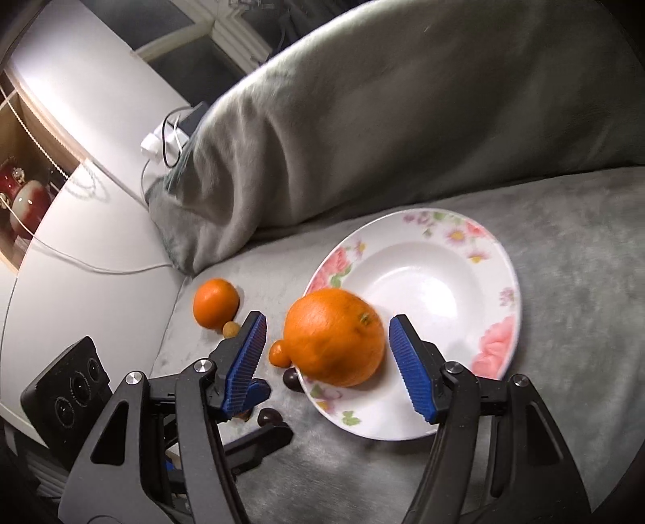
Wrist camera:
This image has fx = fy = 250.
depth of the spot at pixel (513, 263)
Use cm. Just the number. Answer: 15.2
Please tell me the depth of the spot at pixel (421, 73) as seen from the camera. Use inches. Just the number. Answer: 5.3
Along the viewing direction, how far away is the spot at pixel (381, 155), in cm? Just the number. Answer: 20.6
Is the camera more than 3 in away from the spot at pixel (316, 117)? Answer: Yes
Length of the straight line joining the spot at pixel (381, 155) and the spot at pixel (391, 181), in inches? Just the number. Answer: 1.5
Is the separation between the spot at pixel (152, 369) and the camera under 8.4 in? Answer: No
